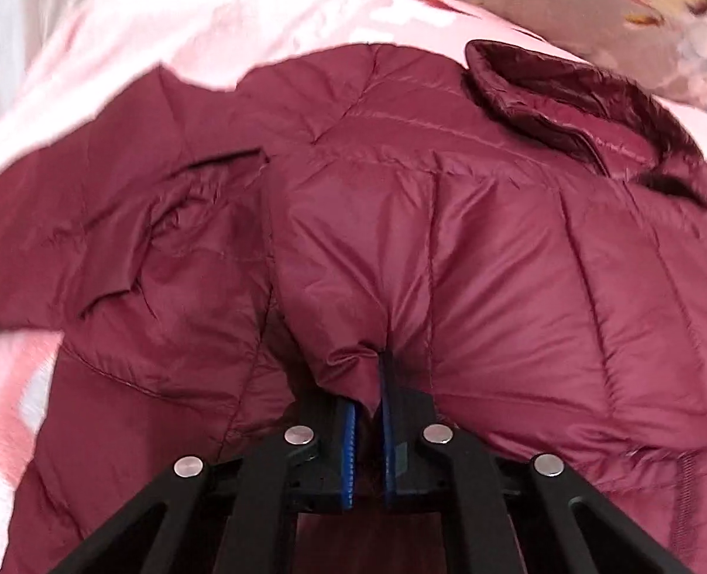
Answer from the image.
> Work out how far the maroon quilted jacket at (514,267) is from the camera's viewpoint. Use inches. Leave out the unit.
5.1
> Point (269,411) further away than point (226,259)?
No.
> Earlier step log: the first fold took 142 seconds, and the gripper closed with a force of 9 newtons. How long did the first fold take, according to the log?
The first fold took 142 seconds.
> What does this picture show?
A black gripper is holding a bunched fold of a maroon padded garment laid on pink and white fabric.
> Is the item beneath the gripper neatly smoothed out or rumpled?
Rumpled and partly folded over
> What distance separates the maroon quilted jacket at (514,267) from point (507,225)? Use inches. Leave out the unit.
0.9
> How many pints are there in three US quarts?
There are 6 US pints in three US quarts.
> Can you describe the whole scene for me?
A shiny maroon quilted jacket lies rumpled on a soft pink and white fabric surface. A black two-fingered gripper with blue inner pads reaches in from the bottom and pinches a fold of it. Part of a patterned, beige-toned fabric shows in the top right corner.
